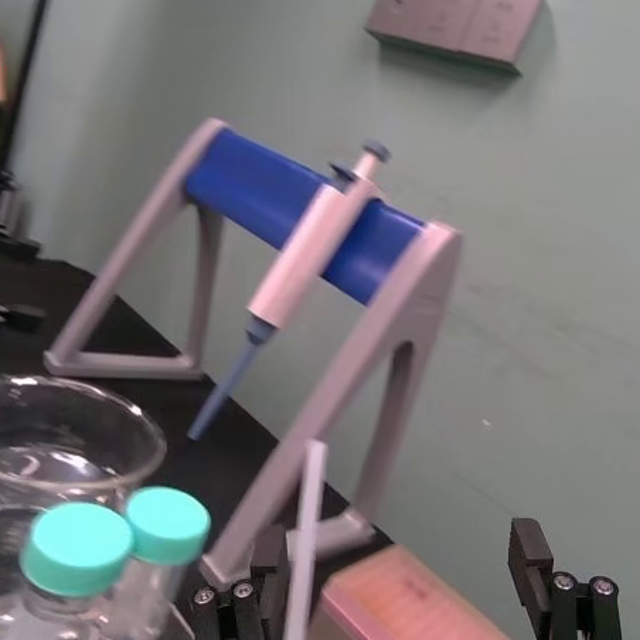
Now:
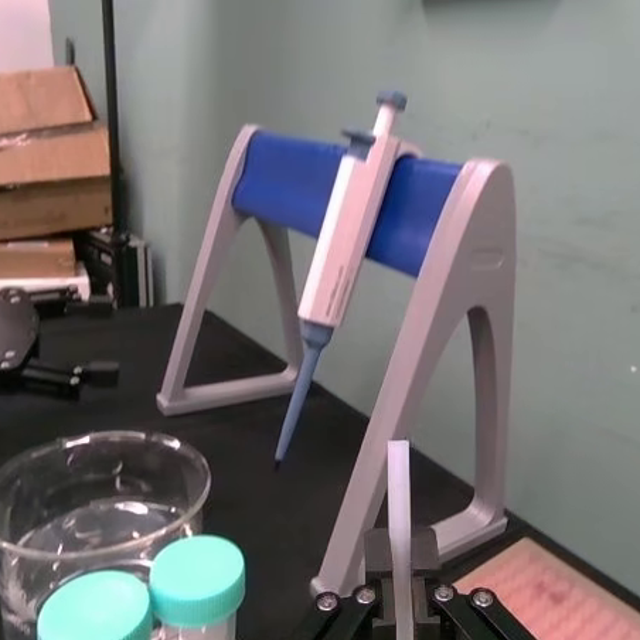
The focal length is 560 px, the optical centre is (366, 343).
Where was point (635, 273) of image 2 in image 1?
[504, 343]
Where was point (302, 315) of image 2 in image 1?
[253, 311]
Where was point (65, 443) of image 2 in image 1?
[11, 380]
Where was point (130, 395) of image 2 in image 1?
[13, 346]
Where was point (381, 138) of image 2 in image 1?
[363, 179]
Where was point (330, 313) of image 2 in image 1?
[277, 316]
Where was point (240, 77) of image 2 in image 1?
[177, 55]
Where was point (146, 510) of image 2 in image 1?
[82, 464]
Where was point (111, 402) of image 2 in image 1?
out of view
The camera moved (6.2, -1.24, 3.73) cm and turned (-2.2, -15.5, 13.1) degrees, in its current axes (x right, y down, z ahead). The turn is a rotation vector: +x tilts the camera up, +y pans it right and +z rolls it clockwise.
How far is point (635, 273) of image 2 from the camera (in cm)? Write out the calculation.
Match in image 1: (504, 343)
Lens distortion: small
With the camera's turn undone = (504, 343) rotated by (2.2, 15.5, -13.1) degrees = (673, 267)
Disparity in x = 673 - 635 = 38 px
Pixels from centre = 673 - 366 = 307 px
Depth = (focal length * move right - pixels from centre * move ahead) / disparity = (560 * 6.2 - 307 * 3.73) / 38 = (3472 - 1145.11) / 38 = 2326.89 / 38 = 61.2 cm
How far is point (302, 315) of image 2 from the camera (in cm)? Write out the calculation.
Match in image 1: (253, 311)
Lens distortion: small
With the camera's turn undone = (253, 311) rotated by (2.2, 15.5, -13.1) degrees = (398, 299)
Disparity in x = 398 - 302 = 96 px
Pixels from centre = 398 - 366 = 32 px
Depth = (focal length * move right - pixels from centre * move ahead) / disparity = (560 * 6.2 - 32 * 3.73) / 96 = (3472 - 119.36) / 96 = 3352.64 / 96 = 34.9 cm
